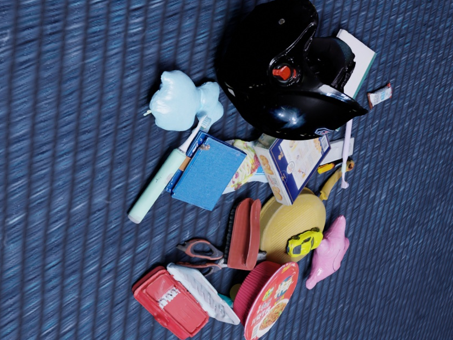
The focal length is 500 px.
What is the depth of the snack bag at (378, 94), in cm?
129.1
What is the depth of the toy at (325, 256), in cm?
129.0
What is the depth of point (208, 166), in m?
0.900
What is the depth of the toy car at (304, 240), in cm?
115.7
